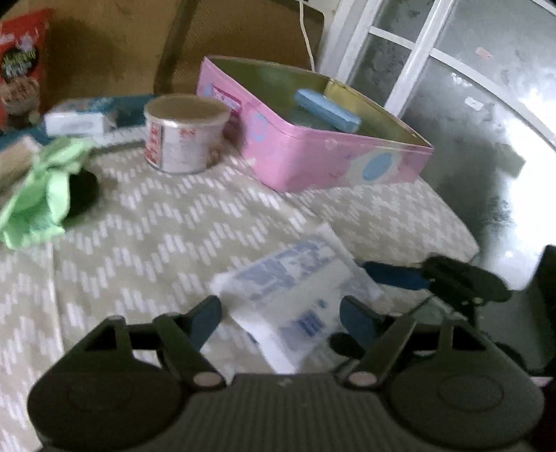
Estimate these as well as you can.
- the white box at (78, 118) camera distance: 8.5 inches
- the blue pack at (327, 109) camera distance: 15.9 inches
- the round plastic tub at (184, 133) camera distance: 7.8 inches
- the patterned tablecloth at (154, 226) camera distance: 6.9 inches
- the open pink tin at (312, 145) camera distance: 8.6 inches
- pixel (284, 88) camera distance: 19.5 inches
